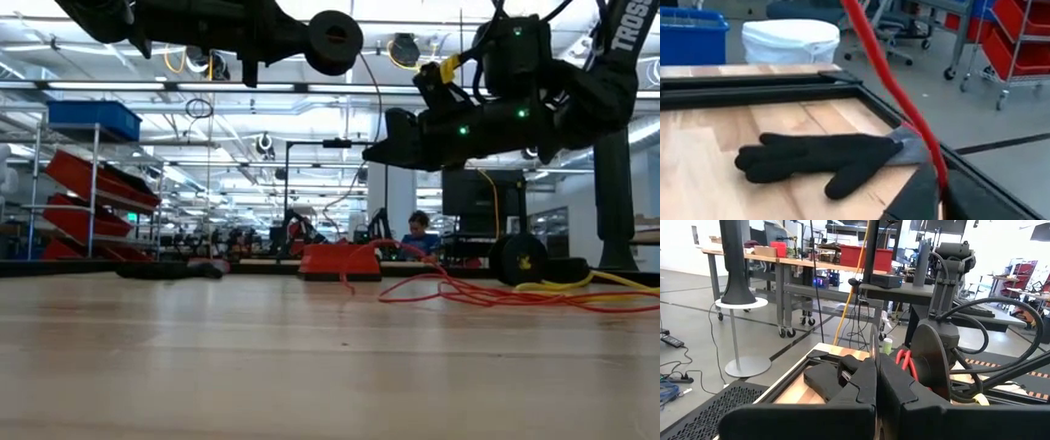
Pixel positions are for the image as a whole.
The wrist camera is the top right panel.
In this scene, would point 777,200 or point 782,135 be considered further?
point 782,135

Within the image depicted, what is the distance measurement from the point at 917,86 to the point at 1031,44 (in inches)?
39.65

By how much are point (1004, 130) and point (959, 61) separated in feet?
3.518

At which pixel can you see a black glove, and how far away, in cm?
(818, 155), 41.7 cm

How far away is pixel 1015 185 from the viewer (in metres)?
1.847

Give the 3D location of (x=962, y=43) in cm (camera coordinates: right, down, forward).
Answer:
(98.3, -61.1, 329.8)

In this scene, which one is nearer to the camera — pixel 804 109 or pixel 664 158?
pixel 664 158

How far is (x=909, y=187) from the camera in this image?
0.288ft

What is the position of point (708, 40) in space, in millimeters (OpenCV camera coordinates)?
(-654, -312, 1786)

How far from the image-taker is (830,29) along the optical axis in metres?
1.812

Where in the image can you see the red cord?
(930,142)

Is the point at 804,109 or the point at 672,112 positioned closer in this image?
the point at 672,112

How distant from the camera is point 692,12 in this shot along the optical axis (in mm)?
1981

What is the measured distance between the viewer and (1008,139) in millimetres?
2351

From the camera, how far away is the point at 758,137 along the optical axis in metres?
0.473

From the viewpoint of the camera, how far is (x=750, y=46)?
1604 millimetres

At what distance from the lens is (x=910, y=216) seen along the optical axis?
0.072 metres

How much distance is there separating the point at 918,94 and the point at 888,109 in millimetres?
2448

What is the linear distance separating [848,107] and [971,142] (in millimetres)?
1821
